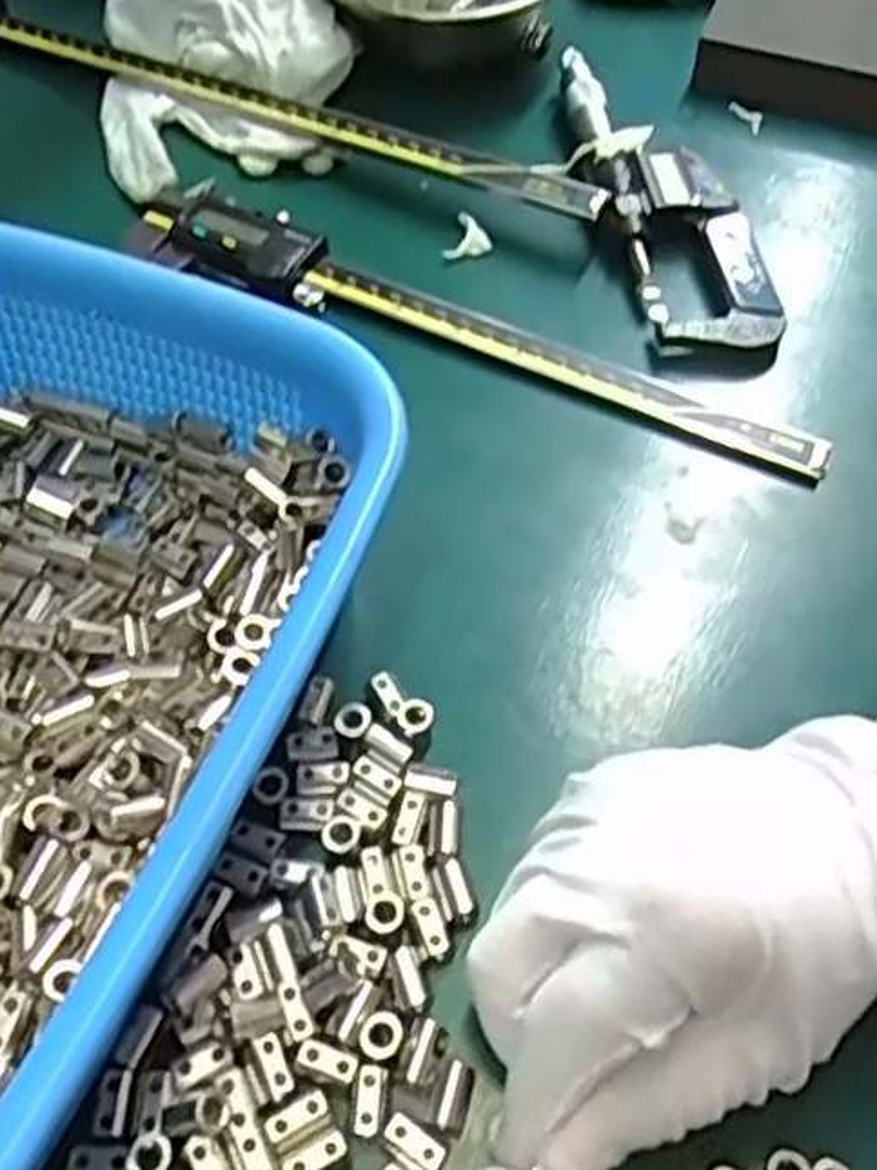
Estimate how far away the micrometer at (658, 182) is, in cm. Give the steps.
Opposite edges: (578, 49), (705, 348)
Real size ≈ 13.0 cm
Size in pixels = √((705 − 578)² + (348 − 49)²) = 325 px
Focal length ≈ 1140 px
Distance = focal length × real size ÷ size in pixels = 1140 × 13.0 ÷ 325 = 45.6 cm
